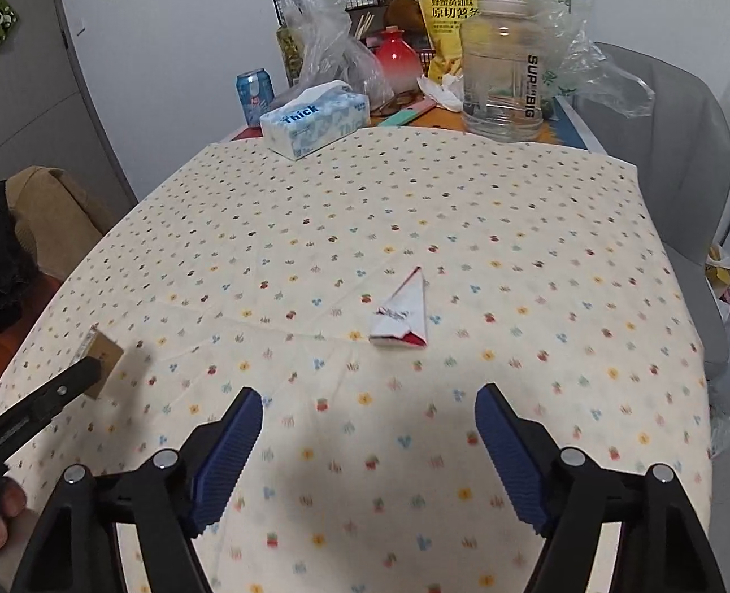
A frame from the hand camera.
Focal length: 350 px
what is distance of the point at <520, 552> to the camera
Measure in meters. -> I'd estimate 0.13m.
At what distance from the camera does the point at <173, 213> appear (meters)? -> Around 0.41m.
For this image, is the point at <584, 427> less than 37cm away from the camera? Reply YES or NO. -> YES
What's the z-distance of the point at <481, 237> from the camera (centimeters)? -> Somewhere near 29cm.
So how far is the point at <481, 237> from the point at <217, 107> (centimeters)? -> 114cm or so.
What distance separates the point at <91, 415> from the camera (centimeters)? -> Roughly 21cm.
